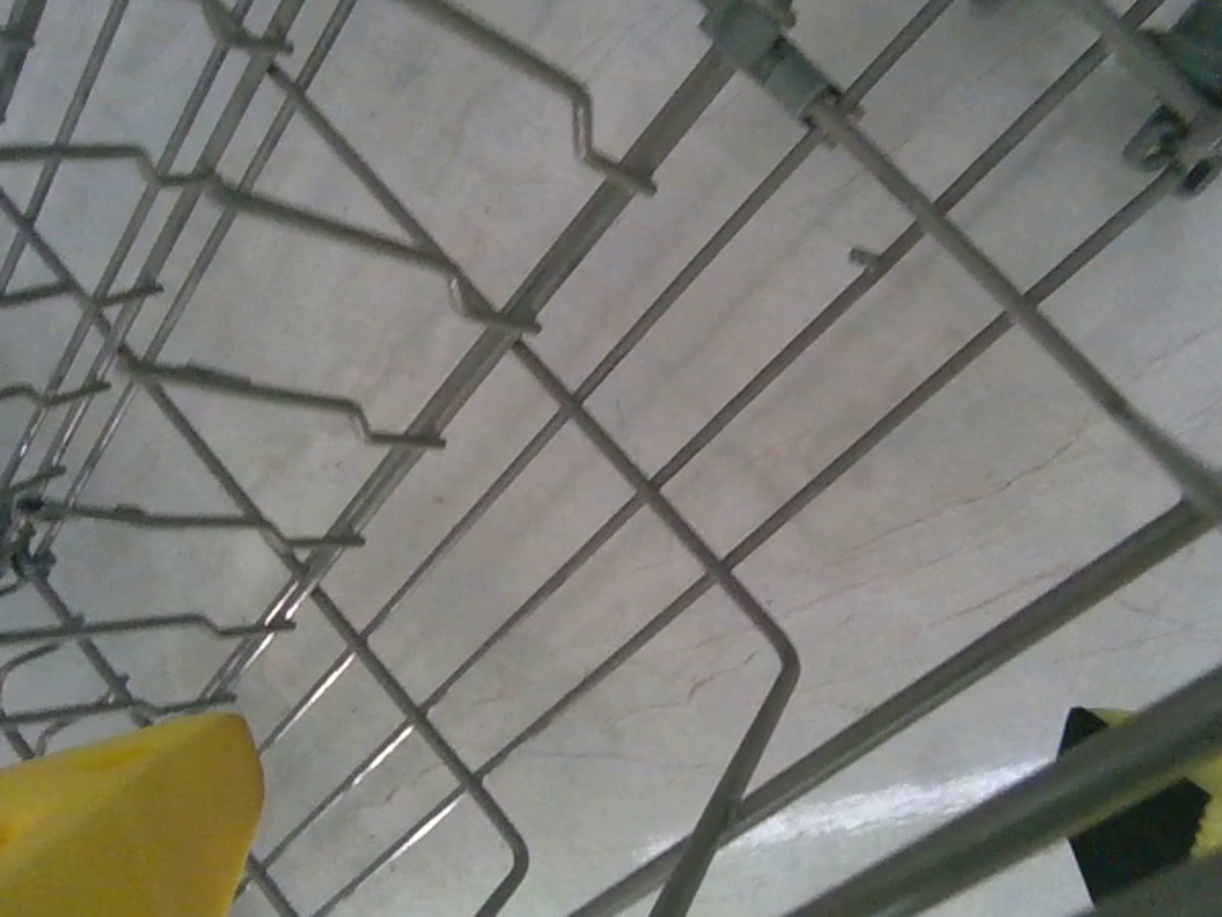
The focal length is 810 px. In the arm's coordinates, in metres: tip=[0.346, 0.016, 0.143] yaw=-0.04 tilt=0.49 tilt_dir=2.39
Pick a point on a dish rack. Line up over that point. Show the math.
Dish rack: at (1208, 129)
Going straight down, the gripper lands at: (841, 515)
Gap right in the picture ≈ 0.068 m
Gap up in the picture ≈ 0.083 m
Picture right, in the arm's axes = (cos(yaw), sin(yaw)) = (cos(-0.04), sin(-0.04)) = (0.999, -0.040)
Picture up, in the arm's axes = (-sin(yaw), cos(yaw)) = (0.040, 0.999)
Move = gap right × picture right + gap up × picture up = 0.068 × (0.999, -0.040) + 0.083 × (0.040, 0.999) = (0.071, 0.080) m
Goal = tip + move = (0.346, 0.016) + (0.071, 0.080) = (0.417, 0.096) m
Length of the move = √(0.071² + 0.080²) = 0.107 m
Already lined up (within 0.02 m)? 0.107 ≥ 0.02, so no
